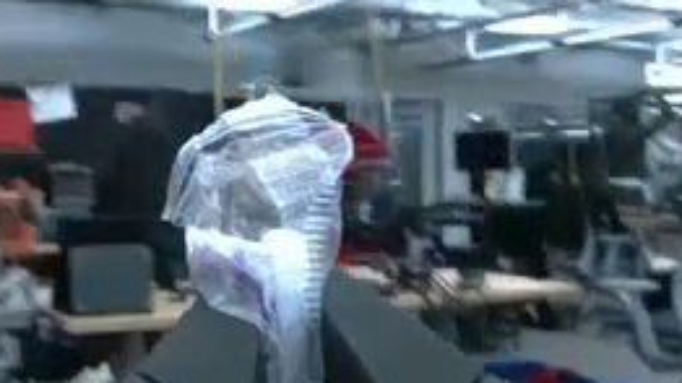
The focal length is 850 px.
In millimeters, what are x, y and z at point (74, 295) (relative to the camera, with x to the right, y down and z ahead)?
(-699, 273, 2125)

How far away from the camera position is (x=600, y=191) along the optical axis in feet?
16.829

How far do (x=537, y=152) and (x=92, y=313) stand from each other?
11.644 ft

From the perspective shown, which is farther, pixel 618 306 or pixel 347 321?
pixel 618 306

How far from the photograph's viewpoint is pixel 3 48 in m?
4.715

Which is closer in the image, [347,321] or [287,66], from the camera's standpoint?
[347,321]

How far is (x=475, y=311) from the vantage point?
9.651ft

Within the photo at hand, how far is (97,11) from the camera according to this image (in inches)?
196.15

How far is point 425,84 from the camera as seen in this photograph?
5528mm

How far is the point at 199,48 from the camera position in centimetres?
519.3

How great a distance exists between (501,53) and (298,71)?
4.354 ft

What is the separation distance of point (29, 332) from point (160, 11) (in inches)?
133.04

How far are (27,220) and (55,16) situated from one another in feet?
10.187

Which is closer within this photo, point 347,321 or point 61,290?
point 347,321

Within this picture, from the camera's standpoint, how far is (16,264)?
2.092 metres

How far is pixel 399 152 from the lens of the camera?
5.419 metres

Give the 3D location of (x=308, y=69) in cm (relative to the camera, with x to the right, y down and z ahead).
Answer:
(-22.8, -78.0, 536.2)

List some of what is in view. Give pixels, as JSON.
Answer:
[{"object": "crinkled clear wrapper", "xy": [261, 207]}]
